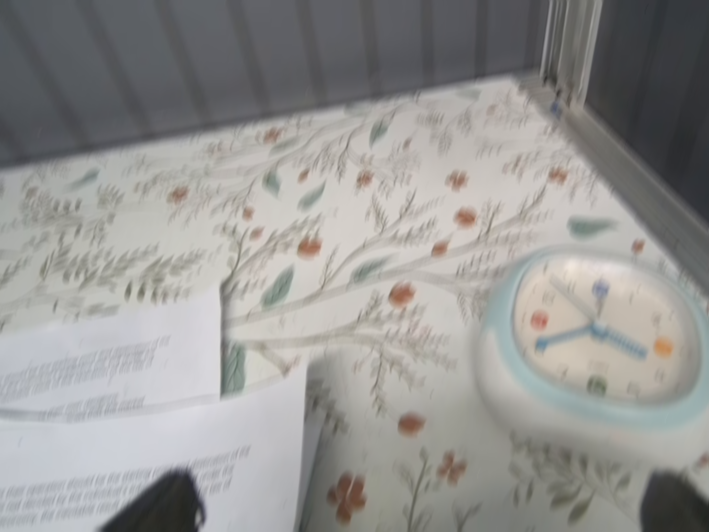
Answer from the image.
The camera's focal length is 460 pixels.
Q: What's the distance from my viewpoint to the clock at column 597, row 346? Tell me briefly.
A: 19.6 cm from the camera.
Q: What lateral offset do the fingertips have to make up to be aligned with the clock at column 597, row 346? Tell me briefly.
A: From here, 7.7 cm to the right.
